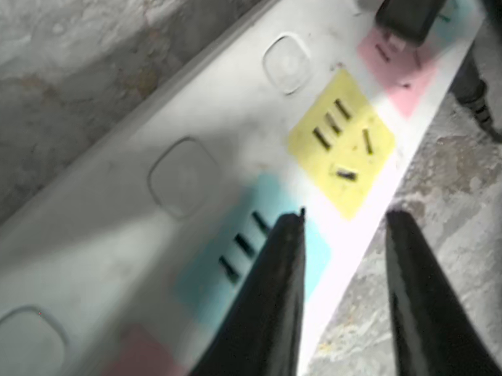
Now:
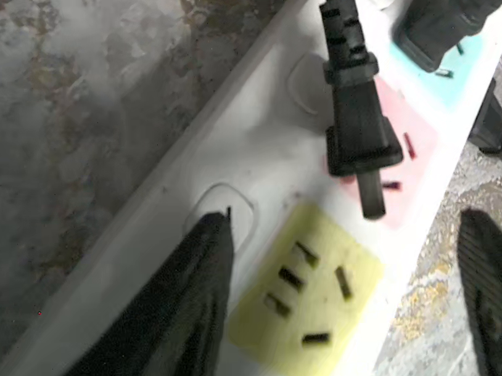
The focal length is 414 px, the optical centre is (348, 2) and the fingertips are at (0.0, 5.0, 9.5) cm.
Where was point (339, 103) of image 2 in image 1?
out of view
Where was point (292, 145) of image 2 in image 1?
[339, 27]
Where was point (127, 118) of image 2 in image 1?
out of view
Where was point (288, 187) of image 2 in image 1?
[335, 56]
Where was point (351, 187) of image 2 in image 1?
[377, 72]
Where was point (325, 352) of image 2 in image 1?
[352, 186]
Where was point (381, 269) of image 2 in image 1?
[394, 141]
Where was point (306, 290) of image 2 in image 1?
[342, 136]
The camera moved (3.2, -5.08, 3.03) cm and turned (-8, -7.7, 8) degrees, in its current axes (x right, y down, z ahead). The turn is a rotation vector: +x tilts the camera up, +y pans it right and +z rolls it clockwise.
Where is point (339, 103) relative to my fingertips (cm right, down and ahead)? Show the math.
Match in image 1: out of view, so can't triangulate
Depth by eye ≈ 10.6 cm
Right of the camera ≈ -0.2 cm
Down from the camera ≈ 2.4 cm
Offset = (right, down, depth) - fingertips = (-0.2, 2.4, 10.6) - (0.0, 5.0, 9.5) = (-0.2, -2.6, 1.1) cm
Would closing now pinch that exact spot? no
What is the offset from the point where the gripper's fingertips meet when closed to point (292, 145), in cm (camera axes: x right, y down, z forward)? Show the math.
Match in image 1: (339, 27)
Lens distortion: small
With the camera's turn undone = (339, 27) rotated by (8, 7.7, -8) degrees = (394, -34)
Disparity in y = -34 - 145 = -179 px
Pixels from centre = -34 - 2 = -36 px
Depth = (focal length * move down - pixels from centre * move ahead) / disparity = (414 * (-5.08) - (-36) * 3.03) / (-179) = (-2103.12 - (-109.08)) / (-179) = -1994.04 / (-179) = 11.1 cm
Right of the camera ≈ -1.5 cm
Down from the camera ≈ 3.6 cm
Offset = (right, down, depth) - fingertips = (-1.5, 3.6, 11.1) - (0.0, 5.0, 9.5) = (-1.5, -1.4, 1.6) cm
Would closing now pinch that exact spot? no
